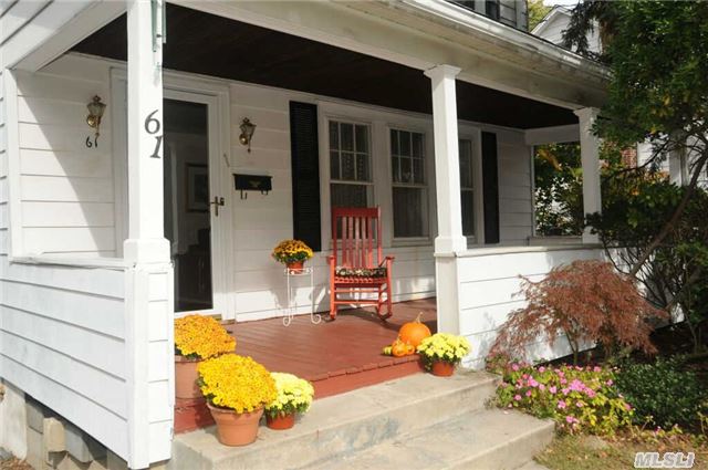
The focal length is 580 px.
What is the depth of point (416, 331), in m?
3.79
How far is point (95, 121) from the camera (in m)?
4.07
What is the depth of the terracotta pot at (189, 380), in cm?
276.8
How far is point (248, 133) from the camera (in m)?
4.86
